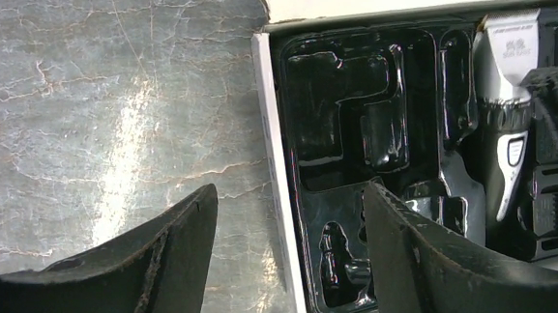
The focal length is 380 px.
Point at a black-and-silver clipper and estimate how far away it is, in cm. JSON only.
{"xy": [507, 38], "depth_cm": 25.1}
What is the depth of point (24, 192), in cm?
25.7
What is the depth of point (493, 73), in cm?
25.8
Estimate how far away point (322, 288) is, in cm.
25.7
